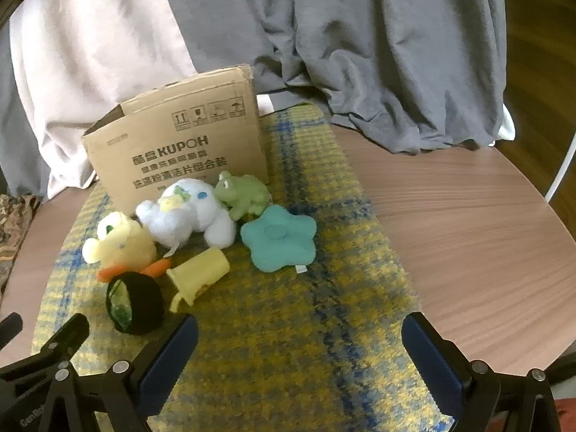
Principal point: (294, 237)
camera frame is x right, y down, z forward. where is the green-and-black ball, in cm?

-14.1, 5.1, 17.2

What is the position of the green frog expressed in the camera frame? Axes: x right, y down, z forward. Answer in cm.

-6.1, -5.0, 25.5

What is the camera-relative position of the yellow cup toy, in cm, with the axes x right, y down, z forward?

-9.2, 2.9, 21.4

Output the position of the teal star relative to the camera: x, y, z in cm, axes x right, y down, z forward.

-2.0, -0.6, 24.0

